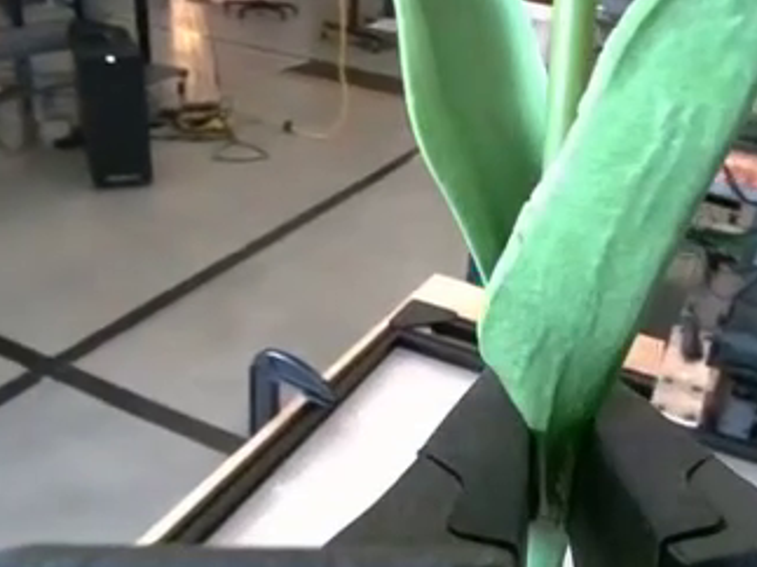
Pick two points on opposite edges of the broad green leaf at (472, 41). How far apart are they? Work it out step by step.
Actual size ≈ 1.8 cm
Edges: (402, 60), (531, 27)
Size in pixels = sqrt((531 - 402)^2 + (60 - 27)^2) = 133 px
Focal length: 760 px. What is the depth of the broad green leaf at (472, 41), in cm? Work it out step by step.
Distance from the camera = focal length * actual size / size in pixels = 760 * 1.8 / 133 = 10.3 cm
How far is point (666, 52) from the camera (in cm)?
7.8
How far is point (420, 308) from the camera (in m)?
0.898
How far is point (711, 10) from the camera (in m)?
0.076
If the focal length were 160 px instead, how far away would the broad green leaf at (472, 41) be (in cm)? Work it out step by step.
Distance from the camera = focal length * actual size / size in pixels = 160 * 1.8 / 133 = 2.2 cm
